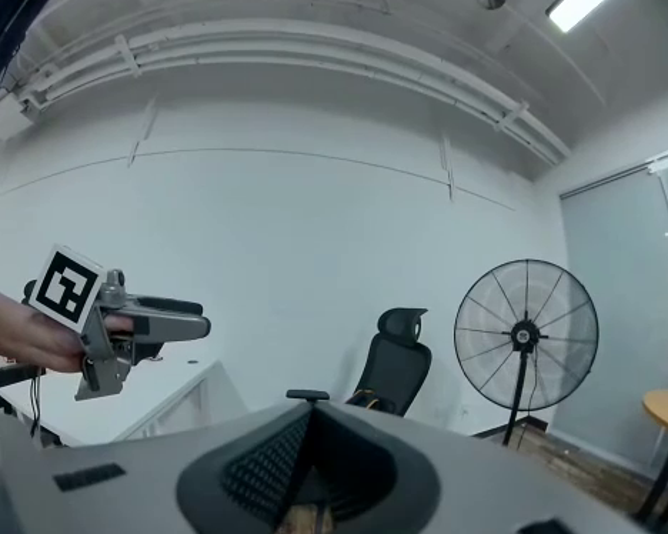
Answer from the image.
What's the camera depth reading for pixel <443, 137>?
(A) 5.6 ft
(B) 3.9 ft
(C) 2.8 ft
(A) 5.6 ft
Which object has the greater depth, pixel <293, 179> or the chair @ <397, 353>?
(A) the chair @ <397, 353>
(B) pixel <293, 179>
(B) pixel <293, 179>
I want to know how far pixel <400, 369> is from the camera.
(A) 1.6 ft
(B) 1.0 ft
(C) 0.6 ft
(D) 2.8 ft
(D) 2.8 ft
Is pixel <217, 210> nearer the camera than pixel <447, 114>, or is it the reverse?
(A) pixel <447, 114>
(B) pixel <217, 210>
(B) pixel <217, 210>
